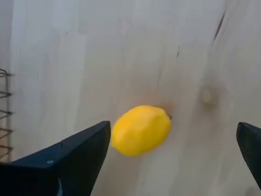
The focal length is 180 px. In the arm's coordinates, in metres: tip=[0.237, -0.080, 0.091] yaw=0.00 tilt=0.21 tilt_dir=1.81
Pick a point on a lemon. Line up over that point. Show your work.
Lemon: pixel (141, 129)
Going straight down, the gripper lands at: (165, 103)
Offset right in the picture ≈ -0.024 m
Offset up in the picture ≈ -0.020 m
Picture right, in the arm's axes = (cos(yaw), sin(yaw)) = (cos(0.00), sin(0.00)) = (1.000, 0.000)
Picture up, in the arm's axes = (-sin(yaw), cos(yaw)) = (0.000, 1.000)
Move = offset right × picture right + offset up × picture up = -0.024 × (1.000, 0.000) + (-0.020) × (0.000, 1.000) = (-0.024, -0.020) m
Goal = tip + move = (0.237, -0.080) + (-0.024, -0.020) = (0.213, -0.100) m
Distance to move = √((-0.024)² + (-0.020)²) = 0.031 m
Lined up already (within 0.02 m)? 0.031 ≥ 0.02, so no
